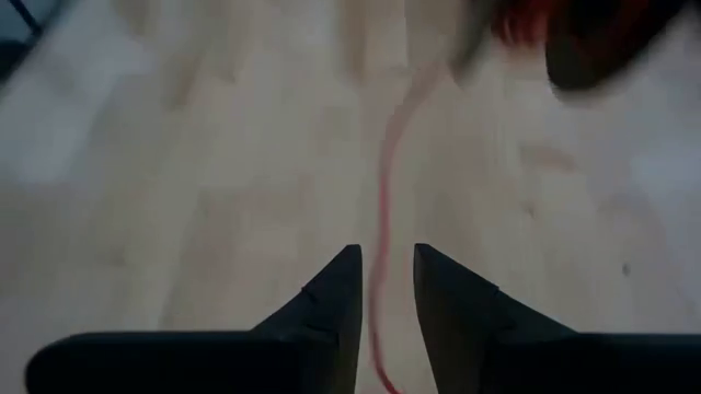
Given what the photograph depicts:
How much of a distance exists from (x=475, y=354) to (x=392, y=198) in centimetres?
21.6

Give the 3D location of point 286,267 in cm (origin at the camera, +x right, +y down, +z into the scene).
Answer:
(-4.7, 4.9, 25.2)

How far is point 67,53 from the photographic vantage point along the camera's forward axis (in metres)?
0.395

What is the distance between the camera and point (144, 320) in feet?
0.781

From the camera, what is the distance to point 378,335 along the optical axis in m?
0.225

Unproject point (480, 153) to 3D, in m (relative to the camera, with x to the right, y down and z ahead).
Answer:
(0.105, -0.037, 0.293)

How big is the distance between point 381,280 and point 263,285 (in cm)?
8.2

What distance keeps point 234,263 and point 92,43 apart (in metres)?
0.343

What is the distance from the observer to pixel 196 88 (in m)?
0.353

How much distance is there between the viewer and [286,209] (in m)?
0.276

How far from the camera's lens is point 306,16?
1.327 ft

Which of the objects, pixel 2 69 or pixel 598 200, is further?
pixel 2 69

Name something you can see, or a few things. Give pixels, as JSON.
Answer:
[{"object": "loose wire", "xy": [386, 164]}]

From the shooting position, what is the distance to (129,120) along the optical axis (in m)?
0.335

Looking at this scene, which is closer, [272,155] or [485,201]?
[485,201]

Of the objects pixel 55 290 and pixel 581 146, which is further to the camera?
pixel 581 146

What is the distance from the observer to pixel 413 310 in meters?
0.232

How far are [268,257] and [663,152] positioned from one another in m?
0.322
